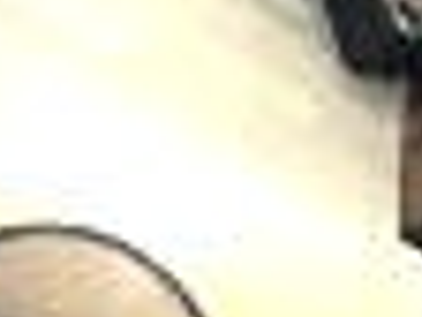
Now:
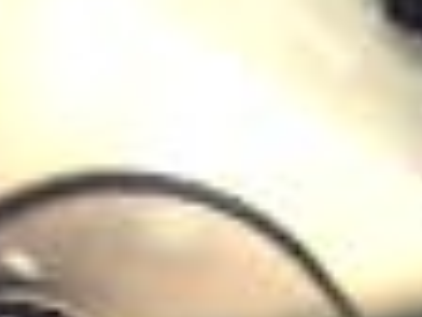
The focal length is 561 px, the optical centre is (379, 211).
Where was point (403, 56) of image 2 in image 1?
[361, 103]
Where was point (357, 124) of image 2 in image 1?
[322, 174]
